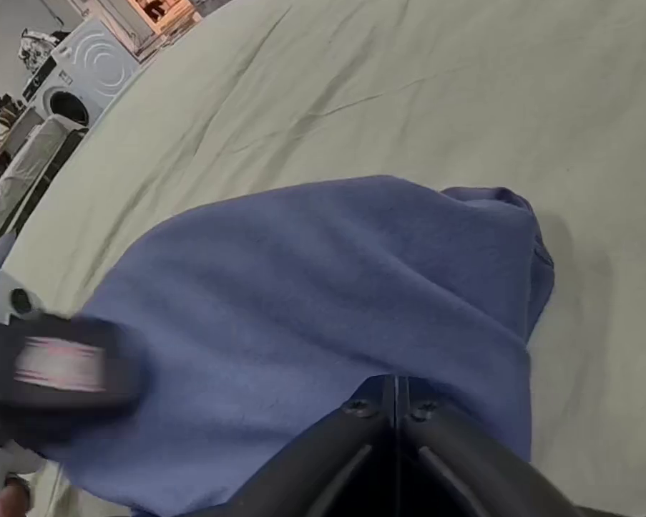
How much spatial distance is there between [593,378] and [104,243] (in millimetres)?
453

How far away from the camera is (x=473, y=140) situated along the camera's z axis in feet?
0.640

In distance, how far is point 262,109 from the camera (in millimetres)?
363

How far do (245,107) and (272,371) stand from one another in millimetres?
325

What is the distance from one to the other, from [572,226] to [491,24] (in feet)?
0.612

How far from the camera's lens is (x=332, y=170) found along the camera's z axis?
0.248 metres

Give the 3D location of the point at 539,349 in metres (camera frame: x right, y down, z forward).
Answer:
(0.075, 0.034, 0.129)

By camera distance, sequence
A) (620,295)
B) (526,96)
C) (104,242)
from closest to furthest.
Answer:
1. (620,295)
2. (526,96)
3. (104,242)

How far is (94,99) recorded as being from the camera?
2.334 metres

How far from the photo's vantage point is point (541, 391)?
122 millimetres

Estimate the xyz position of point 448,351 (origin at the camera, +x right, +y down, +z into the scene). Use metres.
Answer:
(0.035, 0.027, 0.110)

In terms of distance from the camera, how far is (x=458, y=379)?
105 mm

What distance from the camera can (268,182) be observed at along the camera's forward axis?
28.1 cm

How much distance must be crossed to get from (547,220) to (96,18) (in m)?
3.292

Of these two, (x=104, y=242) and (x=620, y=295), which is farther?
(x=104, y=242)

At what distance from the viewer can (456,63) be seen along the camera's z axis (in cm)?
23.9

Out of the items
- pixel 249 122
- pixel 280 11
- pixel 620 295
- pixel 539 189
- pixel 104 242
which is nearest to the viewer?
pixel 620 295

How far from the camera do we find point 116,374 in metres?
0.153

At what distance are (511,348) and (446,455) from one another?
0.154ft

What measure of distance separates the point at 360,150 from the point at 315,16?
31.4 centimetres

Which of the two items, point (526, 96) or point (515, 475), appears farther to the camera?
point (526, 96)

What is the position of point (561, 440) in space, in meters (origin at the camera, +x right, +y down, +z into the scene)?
(0.074, 0.062, 0.109)

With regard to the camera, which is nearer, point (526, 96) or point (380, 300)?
point (380, 300)
